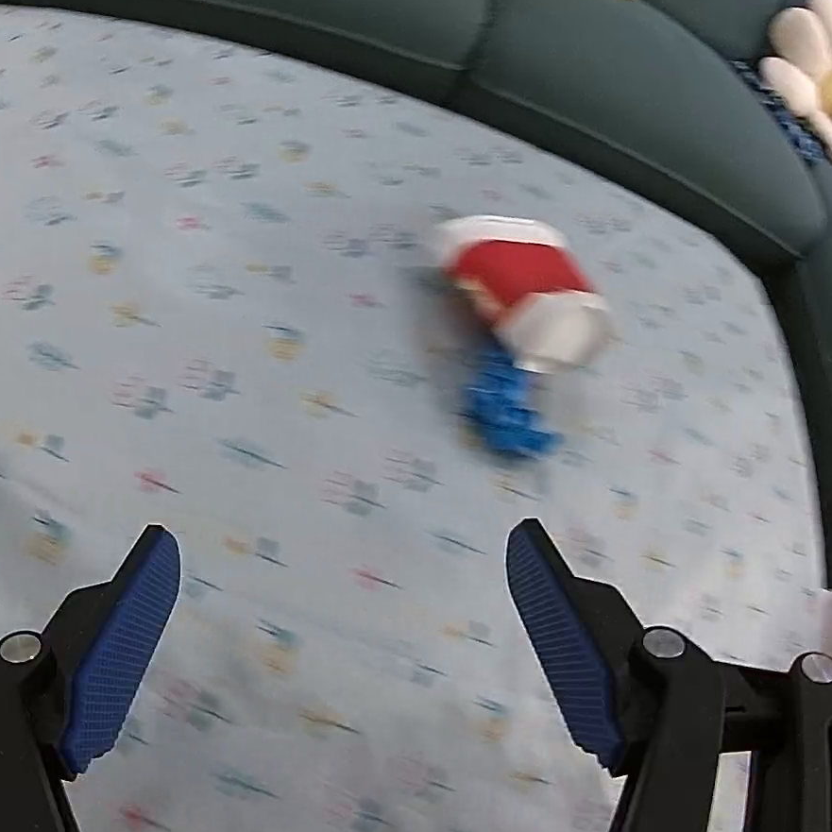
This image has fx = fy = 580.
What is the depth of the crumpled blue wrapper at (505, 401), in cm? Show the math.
Real size ≈ 3.3 cm
Endpoints: (468, 420), (531, 390)
Apparent size = sqrt((531 - 468)^2 + (420 - 390)^2) = 70 px
Distance = focal length * real size / apparent size = 580 * 3.3 / 70 = 27.3 cm
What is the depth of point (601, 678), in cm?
7.1
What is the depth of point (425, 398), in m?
0.275
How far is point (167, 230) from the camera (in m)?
0.281
